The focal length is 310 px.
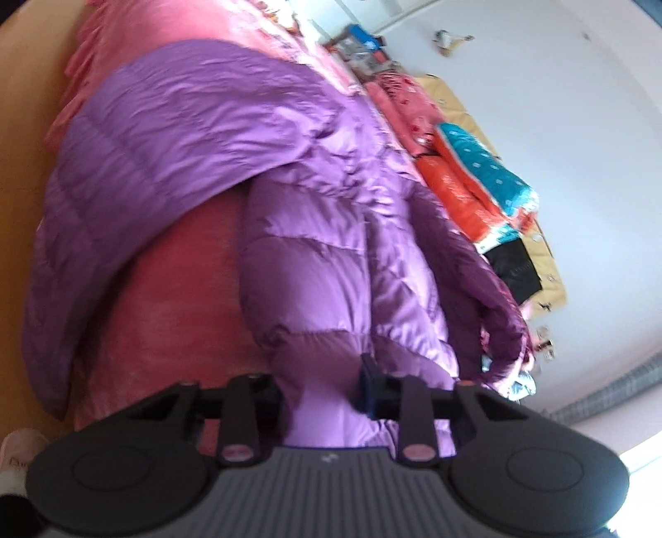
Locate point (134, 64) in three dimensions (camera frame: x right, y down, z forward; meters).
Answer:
(-0.163, -0.190, 0.169)

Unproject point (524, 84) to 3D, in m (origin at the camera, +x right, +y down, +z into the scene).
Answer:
(1.398, -1.475, 1.519)

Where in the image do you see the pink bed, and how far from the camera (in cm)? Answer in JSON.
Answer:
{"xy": [173, 298], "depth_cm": 14.8}

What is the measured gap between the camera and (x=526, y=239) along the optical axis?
1.587 metres

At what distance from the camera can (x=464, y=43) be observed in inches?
66.11

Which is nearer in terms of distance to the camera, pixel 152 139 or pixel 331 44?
pixel 152 139

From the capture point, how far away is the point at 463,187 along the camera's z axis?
1.365m

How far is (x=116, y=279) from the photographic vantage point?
15.7cm

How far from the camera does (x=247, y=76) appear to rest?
207mm

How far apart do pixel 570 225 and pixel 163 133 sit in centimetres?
215.1

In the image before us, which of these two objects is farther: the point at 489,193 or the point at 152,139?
the point at 489,193

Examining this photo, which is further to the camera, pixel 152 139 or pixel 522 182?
pixel 522 182

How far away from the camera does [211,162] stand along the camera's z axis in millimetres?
165

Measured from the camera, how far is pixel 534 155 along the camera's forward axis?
5.190 feet

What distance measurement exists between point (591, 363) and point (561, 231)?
0.889m

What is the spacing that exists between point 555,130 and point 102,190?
2.359m

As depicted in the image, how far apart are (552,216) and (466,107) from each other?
3.143 feet

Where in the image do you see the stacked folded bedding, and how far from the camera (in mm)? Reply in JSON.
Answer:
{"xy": [476, 181], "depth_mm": 1285}

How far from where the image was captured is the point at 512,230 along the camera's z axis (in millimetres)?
1409
